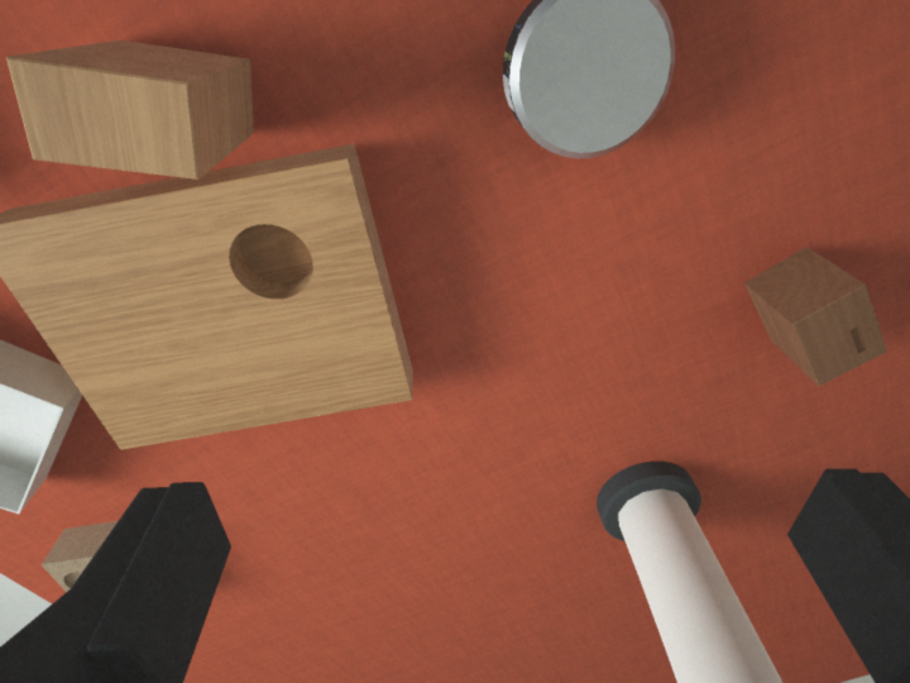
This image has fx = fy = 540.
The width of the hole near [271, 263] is 4.8 cm.
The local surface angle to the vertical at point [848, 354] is 89 degrees.
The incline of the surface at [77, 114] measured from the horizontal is 0 degrees.
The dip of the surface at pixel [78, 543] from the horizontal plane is 90 degrees.
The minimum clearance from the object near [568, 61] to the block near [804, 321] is 15.3 cm.
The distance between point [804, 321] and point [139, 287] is 40.4 cm.
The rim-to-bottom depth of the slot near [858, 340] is 0.3 cm.
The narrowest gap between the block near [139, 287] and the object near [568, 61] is 9.1 cm.
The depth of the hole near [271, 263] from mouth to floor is 2.2 cm.
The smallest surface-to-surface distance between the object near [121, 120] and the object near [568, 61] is 13.6 cm.
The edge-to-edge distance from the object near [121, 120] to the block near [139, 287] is 1.6 cm.
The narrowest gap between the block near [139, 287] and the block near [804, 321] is 24.6 cm.
